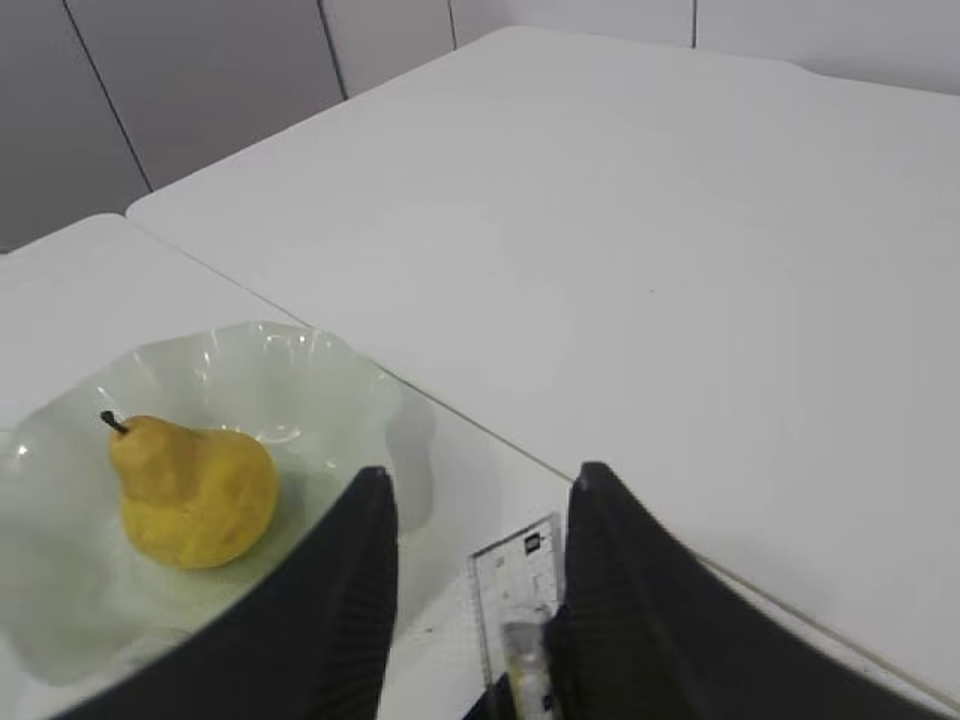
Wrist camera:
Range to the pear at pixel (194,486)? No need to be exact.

Approximately 36 centimetres

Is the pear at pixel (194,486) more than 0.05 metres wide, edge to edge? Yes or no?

Yes

